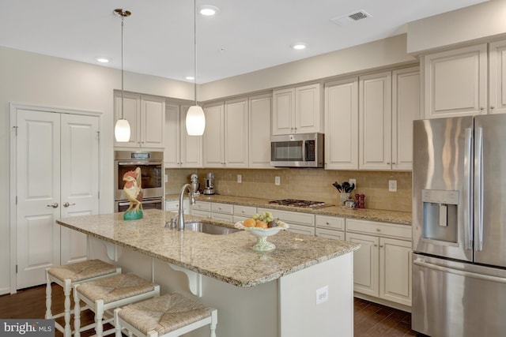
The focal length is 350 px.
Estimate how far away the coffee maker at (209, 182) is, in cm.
591.0
